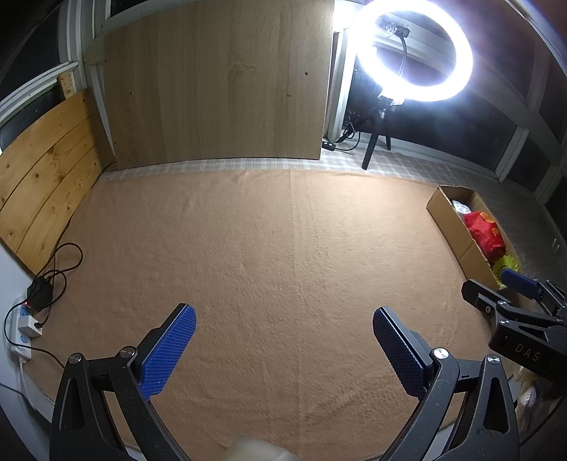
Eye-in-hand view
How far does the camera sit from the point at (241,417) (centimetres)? 17.4 cm
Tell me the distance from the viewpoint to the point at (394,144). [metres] 0.581 m
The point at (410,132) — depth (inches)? 22.1 in
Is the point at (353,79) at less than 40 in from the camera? yes
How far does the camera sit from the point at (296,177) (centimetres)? 42.8 cm
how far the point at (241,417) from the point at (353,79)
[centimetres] 67.9 cm
